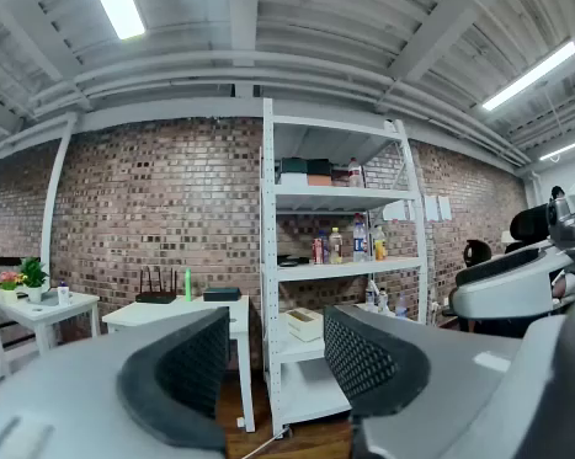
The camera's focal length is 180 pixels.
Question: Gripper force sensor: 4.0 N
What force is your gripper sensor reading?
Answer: 4.0 N

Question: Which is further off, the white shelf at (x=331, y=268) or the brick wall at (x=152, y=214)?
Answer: brick wall

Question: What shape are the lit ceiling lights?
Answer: Long and rectangular

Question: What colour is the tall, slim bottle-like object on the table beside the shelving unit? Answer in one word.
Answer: Green

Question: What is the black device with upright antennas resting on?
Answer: A white table

